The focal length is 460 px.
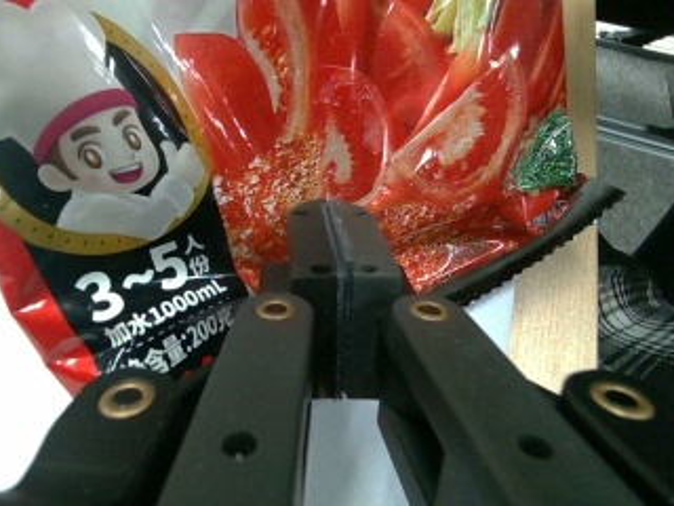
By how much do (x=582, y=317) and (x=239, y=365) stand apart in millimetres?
123

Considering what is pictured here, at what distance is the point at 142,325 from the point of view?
0.090 meters

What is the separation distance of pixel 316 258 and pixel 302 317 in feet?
0.061

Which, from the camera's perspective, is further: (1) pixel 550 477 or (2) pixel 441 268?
(2) pixel 441 268

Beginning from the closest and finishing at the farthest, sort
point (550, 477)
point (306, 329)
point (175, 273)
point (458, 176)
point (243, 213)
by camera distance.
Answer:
1. point (550, 477)
2. point (306, 329)
3. point (175, 273)
4. point (243, 213)
5. point (458, 176)

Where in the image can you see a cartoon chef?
[85, 159]

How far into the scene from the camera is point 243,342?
0.221ft

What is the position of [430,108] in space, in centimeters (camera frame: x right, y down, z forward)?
(2.9, -4.5, 14.4)

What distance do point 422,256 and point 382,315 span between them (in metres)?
0.048

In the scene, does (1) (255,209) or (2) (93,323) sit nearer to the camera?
(2) (93,323)

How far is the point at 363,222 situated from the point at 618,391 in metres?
0.059

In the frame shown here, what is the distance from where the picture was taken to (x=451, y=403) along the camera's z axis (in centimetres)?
5.8

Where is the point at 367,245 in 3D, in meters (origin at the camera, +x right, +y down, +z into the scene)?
(0.006, -0.001, 0.095)

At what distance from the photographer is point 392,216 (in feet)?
0.433

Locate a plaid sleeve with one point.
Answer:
[666,338]

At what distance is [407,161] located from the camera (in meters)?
0.138

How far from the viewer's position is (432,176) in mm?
139

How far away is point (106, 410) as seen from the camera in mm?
54

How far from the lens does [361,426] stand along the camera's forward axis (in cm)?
10.7
